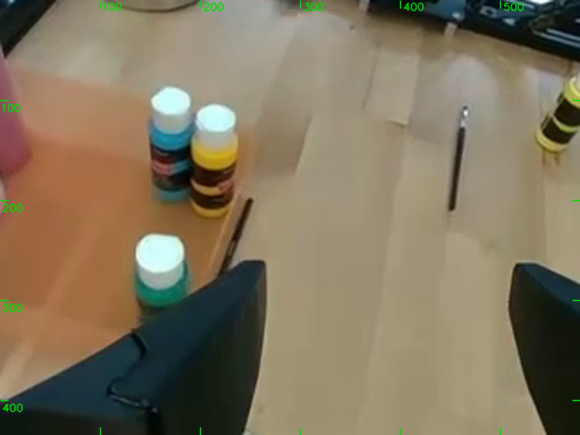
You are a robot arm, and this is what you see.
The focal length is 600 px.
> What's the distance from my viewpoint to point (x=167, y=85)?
569 mm
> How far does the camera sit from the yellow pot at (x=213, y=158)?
426 mm
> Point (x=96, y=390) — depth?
63 mm
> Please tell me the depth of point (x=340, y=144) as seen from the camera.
555 mm
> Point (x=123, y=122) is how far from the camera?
481 mm
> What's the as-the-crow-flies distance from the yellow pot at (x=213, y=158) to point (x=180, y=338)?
358 mm
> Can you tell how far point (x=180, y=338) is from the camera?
75 mm
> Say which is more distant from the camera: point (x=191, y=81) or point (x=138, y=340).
point (x=191, y=81)
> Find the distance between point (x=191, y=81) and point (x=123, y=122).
116 mm
